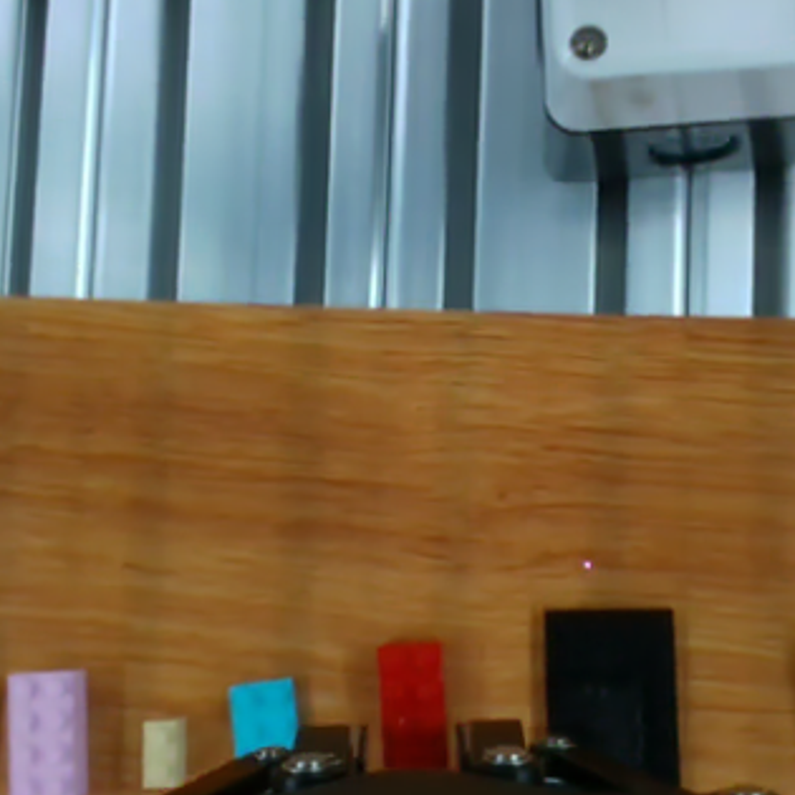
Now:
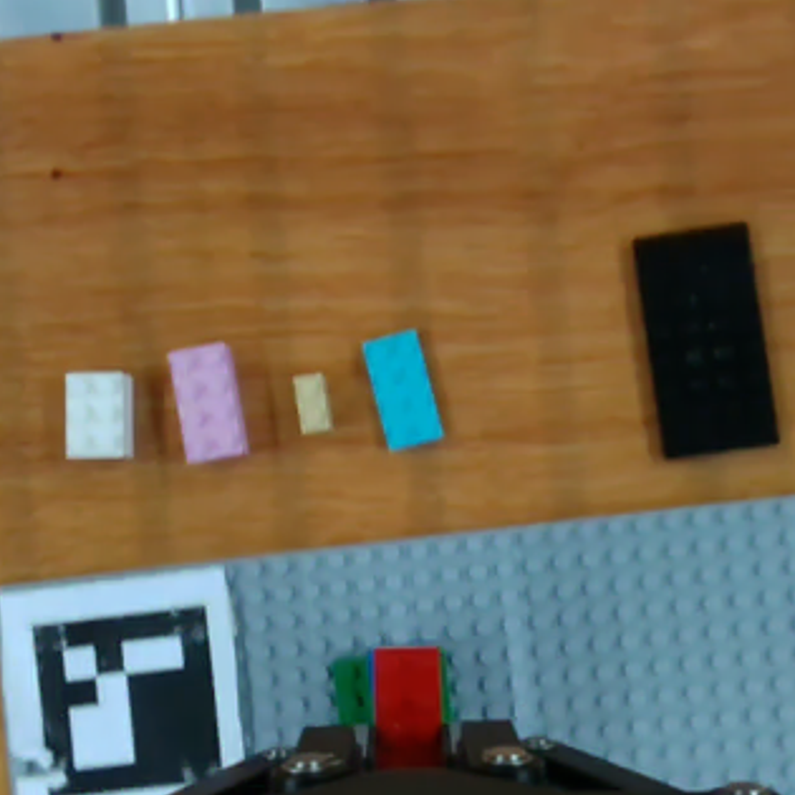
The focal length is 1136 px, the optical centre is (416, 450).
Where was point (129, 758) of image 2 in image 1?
out of view
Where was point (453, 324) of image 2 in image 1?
[335, 674]
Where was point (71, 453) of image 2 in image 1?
out of view
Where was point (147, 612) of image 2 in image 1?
out of view
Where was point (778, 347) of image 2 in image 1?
[693, 755]
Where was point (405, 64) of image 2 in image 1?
[321, 378]
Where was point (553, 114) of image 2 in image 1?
[476, 456]
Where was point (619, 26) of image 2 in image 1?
[559, 368]
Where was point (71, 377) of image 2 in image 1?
out of view
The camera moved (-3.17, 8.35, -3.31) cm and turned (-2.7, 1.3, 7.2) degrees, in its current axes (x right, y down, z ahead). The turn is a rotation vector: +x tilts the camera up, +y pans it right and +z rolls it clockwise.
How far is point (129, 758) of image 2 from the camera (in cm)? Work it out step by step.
Match in image 1: out of view, so can't triangulate
Depth by eye ≈ 32.3 cm
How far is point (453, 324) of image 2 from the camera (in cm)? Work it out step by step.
Match in image 1: (335, 674)
Lens distortion: small
With the camera's turn undone = (335, 674) rotated by (2.7, -1.3, -7.2) degrees = (335, 629)
Disparity in y = 629 − 324 = 305 px
Pixels from centre = 629 − 450 = 179 px
Depth = (focal length × move down − pixels from centre × move ahead) ÷ disparity = (1136 × 8.35 − 179 × (-3.31)) ÷ 305 = (9485.6 − (-592.49)) ÷ 305 = 10078.09 ÷ 305 = 33.0 cm
